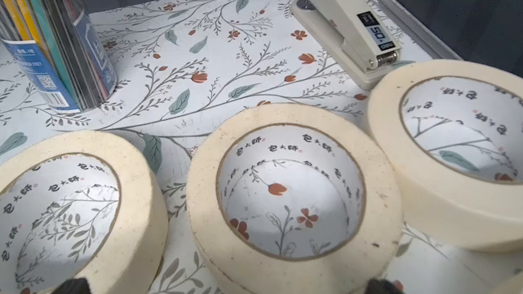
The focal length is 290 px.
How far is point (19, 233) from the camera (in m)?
0.191
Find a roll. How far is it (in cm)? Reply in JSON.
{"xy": [296, 210], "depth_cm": 19.1}
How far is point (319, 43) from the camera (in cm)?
30.3
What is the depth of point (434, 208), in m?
0.161
